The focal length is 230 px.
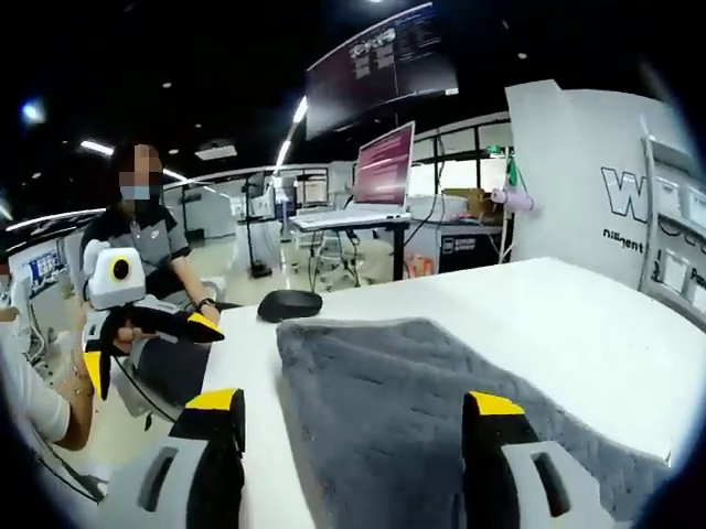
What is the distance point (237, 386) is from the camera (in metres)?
0.198

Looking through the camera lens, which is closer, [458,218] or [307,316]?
[307,316]

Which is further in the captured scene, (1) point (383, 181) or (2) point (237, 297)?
(2) point (237, 297)

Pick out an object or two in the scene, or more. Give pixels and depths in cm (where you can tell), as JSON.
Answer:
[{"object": "grey towel", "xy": [430, 419], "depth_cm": 14.2}, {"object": "white worktop", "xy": [574, 320]}]

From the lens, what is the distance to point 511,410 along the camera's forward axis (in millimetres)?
72

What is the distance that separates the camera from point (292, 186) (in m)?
5.397

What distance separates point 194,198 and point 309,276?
4.374 m

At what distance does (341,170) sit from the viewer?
5284 mm

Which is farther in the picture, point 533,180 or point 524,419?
point 533,180

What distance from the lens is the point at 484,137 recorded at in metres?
2.628

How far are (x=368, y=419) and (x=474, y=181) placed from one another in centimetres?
389.4

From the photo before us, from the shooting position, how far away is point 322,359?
192 mm

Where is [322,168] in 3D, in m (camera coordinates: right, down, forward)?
(-0.796, -2.958, 5.383)

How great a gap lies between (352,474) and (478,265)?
96.63 inches

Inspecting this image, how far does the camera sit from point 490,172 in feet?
9.072

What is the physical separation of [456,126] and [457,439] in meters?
4.365

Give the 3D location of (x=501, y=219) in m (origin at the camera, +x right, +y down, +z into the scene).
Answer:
(1.592, -0.692, 2.083)

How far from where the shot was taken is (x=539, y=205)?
1706 mm
